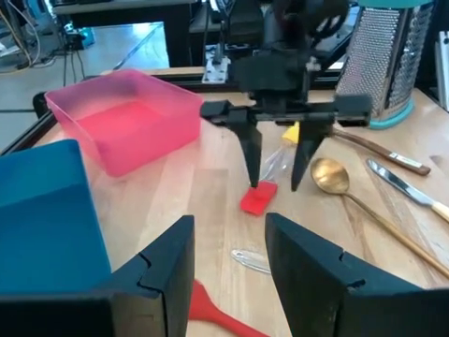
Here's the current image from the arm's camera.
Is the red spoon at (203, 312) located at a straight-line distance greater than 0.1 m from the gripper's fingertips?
Yes

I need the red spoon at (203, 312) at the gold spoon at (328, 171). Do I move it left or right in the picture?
right

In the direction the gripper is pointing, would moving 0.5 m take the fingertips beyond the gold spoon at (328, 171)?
Yes

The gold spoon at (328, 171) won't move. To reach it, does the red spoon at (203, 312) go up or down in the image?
up

